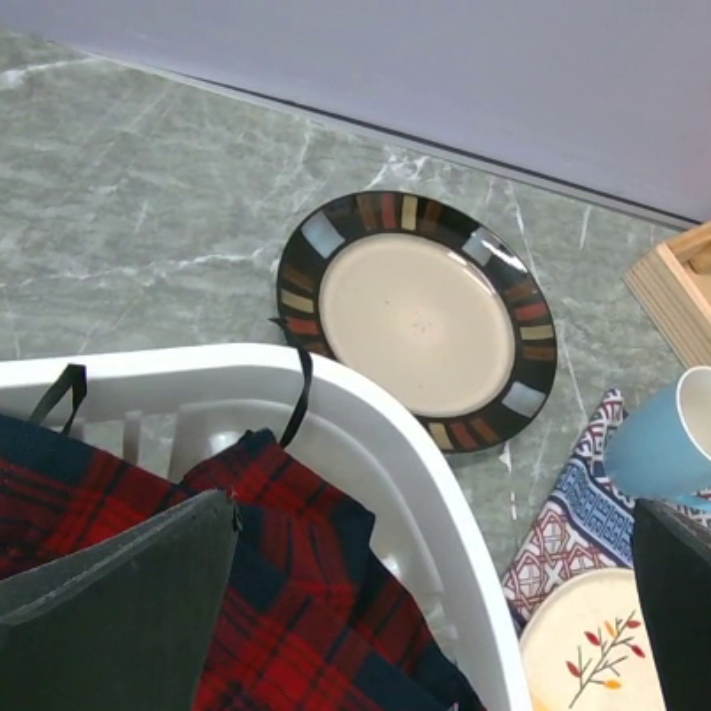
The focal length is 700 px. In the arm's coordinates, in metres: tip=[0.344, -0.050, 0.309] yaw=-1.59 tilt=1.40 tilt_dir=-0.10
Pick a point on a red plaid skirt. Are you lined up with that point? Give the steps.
Red plaid skirt: at (333, 708)
Going straight down, the gripper lands at: (290, 631)
Error right in the image: about 0.019 m
Error up in the image: about -0.026 m
Image right, in the arm's axes = (cos(yaw), sin(yaw)) = (cos(-1.59), sin(-1.59)) = (-0.019, -1.000)
Image up, in the arm's axes = (-sin(yaw), cos(yaw)) = (1.000, -0.019)
Move = error right * image right + error up * image up = 0.019 * (-0.019, -1.000) + (-0.026) * (1.000, -0.019) = (-0.026, -0.019) m
Goal = tip + move = (0.344, -0.050) + (-0.026, -0.019) = (0.318, -0.069) m
Distance to move = sqrt((-0.026)^2 + (-0.019)^2) = 0.032 m
Lined up (within 0.02 m)? 0.032 >= 0.02, so no
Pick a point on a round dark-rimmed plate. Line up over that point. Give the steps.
Round dark-rimmed plate: at (397, 287)
Going straight down, the gripper lands at: (290, 631)
Error right in the image: about 0.076 m
Error up in the image: about 0.297 m
Image right, in the arm's axes = (cos(yaw), sin(yaw)) = (cos(-1.59), sin(-1.59)) = (-0.019, -1.000)
Image up, in the arm's axes = (-sin(yaw), cos(yaw)) = (1.000, -0.019)
Move = error right * image right + error up * image up = 0.076 * (-0.019, -1.000) + 0.297 * (1.000, -0.019) = (0.296, -0.082) m
Goal = tip + move = (0.344, -0.050) + (0.296, -0.082) = (0.640, -0.132) m
Distance to move = sqrt(0.296^2 + (-0.082)^2) = 0.307 m
Lined up before the move (within 0.02 m)? 0.307 >= 0.02, so no
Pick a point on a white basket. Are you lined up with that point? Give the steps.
White basket: at (220, 389)
Going straight down, the gripper lands at: (290, 631)
Error right in the image: about -0.041 m
Error up in the image: about 0.099 m
Image right, in the arm's axes = (cos(yaw), sin(yaw)) = (cos(-1.59), sin(-1.59)) = (-0.019, -1.000)
Image up, in the arm's axes = (-sin(yaw), cos(yaw)) = (1.000, -0.019)
Move = error right * image right + error up * image up = -0.041 * (-0.019, -1.000) + 0.099 * (1.000, -0.019) = (0.100, 0.039) m
Goal = tip + move = (0.344, -0.050) + (0.100, 0.039) = (0.444, -0.011) m
Distance to move = sqrt(0.100^2 + 0.039^2) = 0.107 m
Lined up (within 0.02 m)? 0.107 >= 0.02, so no
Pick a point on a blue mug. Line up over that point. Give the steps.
Blue mug: at (683, 437)
Going straight down, the gripper lands at: (290, 631)
Error right in the image: about 0.264 m
Error up in the image: about 0.169 m
Image right, in the arm's axes = (cos(yaw), sin(yaw)) = (cos(-1.59), sin(-1.59)) = (-0.019, -1.000)
Image up, in the arm's axes = (-sin(yaw), cos(yaw)) = (1.000, -0.019)
Move = error right * image right + error up * image up = 0.264 * (-0.019, -1.000) + 0.169 * (1.000, -0.019) = (0.164, -0.267) m
Goal = tip + move = (0.344, -0.050) + (0.164, -0.267) = (0.508, -0.317) m
Distance to move = sqrt(0.164^2 + (-0.267)^2) = 0.313 m
Lined up before the move (within 0.02 m)? 0.313 >= 0.02, so no
